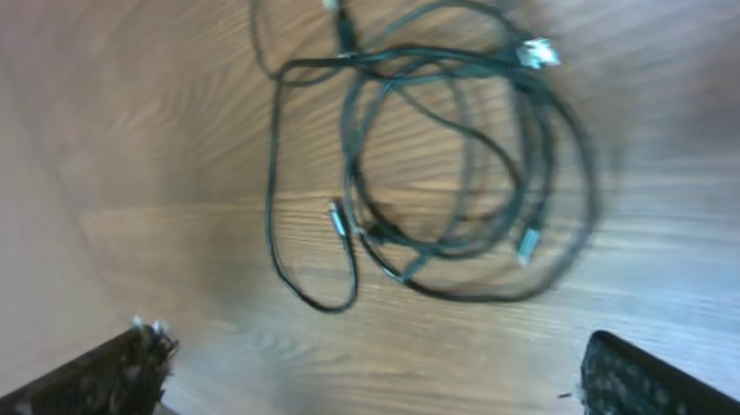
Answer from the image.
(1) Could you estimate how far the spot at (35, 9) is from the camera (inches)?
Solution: 22.7 inches
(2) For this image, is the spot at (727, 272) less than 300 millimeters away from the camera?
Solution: Yes
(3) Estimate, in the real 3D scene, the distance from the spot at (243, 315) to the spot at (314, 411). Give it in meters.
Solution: 0.139 meters
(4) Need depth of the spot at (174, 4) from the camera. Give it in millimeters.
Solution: 376 millimeters
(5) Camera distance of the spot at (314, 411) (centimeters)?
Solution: 48.7 centimeters
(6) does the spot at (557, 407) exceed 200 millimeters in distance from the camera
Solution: Yes
